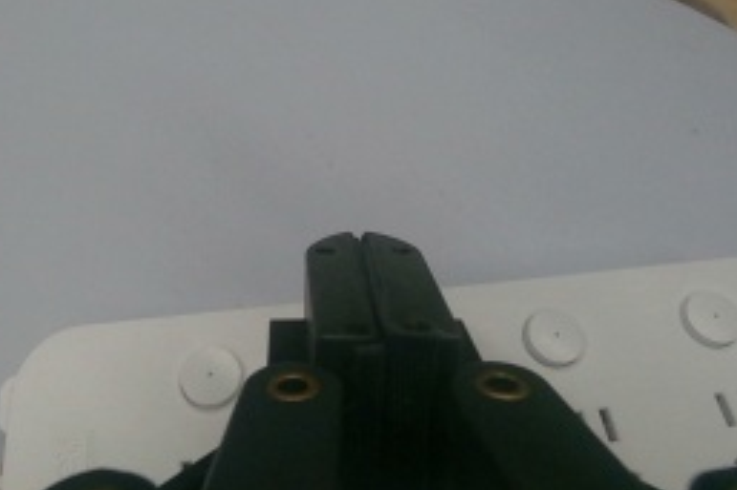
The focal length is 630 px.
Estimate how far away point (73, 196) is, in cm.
20.7
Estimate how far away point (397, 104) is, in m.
0.229
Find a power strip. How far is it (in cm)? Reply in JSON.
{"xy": [692, 353], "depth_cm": 15.4}
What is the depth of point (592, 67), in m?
0.240
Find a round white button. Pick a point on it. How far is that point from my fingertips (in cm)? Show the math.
Where the fingertips would meet: pixel (337, 282), depth ≈ 11.2 cm
Round white button: pixel (554, 336), depth ≈ 15.4 cm
Forward = object depth − fingertip depth = 15.4 − 11.2 = 4.2 cm
Right of the fingertips ≈ 5.7 cm
Down from the fingertips ≈ 1.6 cm
Total distance = √(forward² + right² + down²) = √(4.2² + 5.7² + 1.6²) = 7.3 cm
